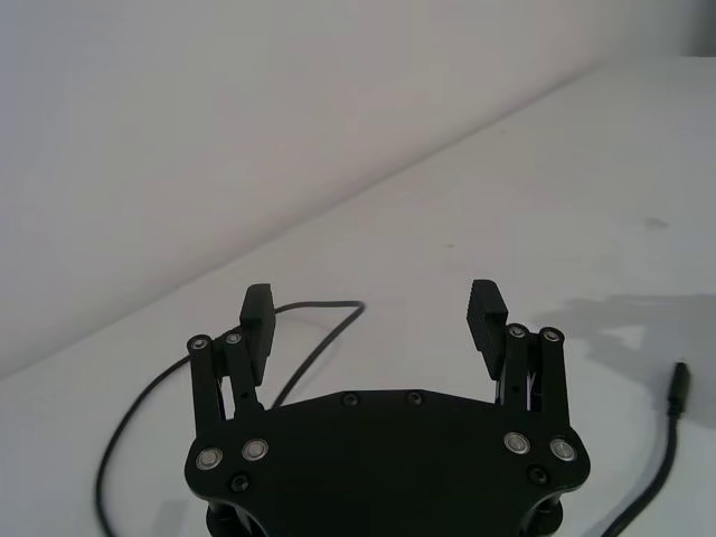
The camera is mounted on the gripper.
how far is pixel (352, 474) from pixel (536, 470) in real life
Just about 4.3 cm.
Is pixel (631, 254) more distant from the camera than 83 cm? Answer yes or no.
no
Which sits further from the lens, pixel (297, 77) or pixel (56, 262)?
I'd go with pixel (297, 77).
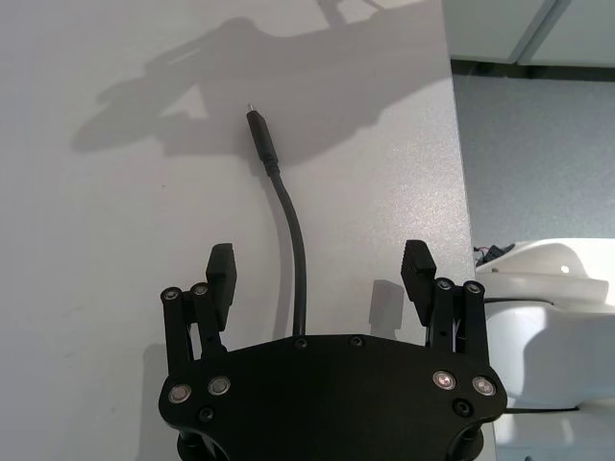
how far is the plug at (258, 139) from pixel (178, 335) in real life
Just about 12.9 cm.
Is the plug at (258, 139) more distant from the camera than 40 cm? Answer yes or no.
no
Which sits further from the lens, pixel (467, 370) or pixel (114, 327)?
I'd go with pixel (114, 327).
